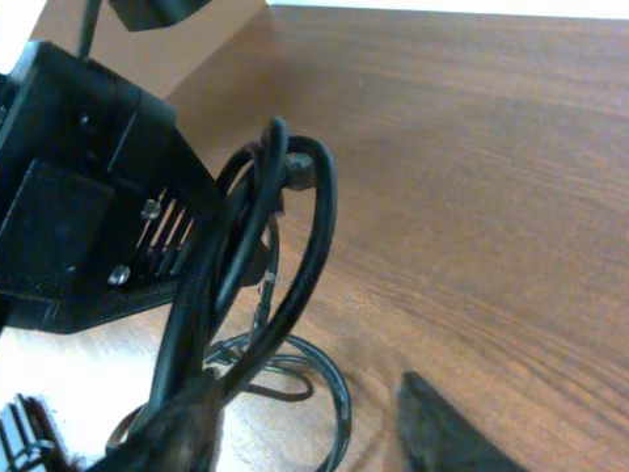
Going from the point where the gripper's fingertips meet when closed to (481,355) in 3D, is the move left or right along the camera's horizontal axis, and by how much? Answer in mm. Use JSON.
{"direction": "right", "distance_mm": 130}

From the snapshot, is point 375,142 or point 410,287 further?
point 375,142

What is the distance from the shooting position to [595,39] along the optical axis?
47.8cm

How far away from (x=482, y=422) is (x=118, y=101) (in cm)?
31.6

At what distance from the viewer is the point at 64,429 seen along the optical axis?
447 millimetres

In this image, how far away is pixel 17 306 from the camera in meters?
0.08

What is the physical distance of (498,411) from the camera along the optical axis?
0.30 meters

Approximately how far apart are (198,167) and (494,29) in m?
0.57

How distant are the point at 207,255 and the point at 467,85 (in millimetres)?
487

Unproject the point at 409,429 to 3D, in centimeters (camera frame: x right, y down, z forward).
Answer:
(1.9, 3.9, 8.6)

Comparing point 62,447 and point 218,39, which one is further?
point 218,39

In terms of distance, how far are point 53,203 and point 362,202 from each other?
1.334ft

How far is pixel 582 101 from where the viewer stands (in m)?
0.43

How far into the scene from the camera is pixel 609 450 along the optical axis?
268 mm

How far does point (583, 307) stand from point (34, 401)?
1.869 feet

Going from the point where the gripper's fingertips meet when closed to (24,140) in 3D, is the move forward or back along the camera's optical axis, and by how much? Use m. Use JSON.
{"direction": "back", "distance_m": 0.022}

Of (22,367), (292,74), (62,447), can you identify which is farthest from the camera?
(292,74)

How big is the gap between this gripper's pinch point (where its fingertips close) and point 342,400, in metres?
0.28

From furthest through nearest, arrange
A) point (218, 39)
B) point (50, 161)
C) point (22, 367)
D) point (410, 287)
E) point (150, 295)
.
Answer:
point (218, 39)
point (22, 367)
point (410, 287)
point (150, 295)
point (50, 161)

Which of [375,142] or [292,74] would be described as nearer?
[375,142]

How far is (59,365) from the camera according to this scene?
1.663 ft

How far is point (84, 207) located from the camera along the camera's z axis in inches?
3.25

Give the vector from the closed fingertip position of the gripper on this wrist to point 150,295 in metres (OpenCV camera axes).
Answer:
(-0.050, -0.016, 0.036)

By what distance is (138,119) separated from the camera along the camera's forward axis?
0.08m

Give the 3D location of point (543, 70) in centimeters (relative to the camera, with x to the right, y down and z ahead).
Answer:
(26.1, -18.9, 48.2)

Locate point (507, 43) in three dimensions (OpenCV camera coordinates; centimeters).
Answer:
(24.3, -24.2, 53.2)

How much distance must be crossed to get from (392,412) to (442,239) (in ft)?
0.54
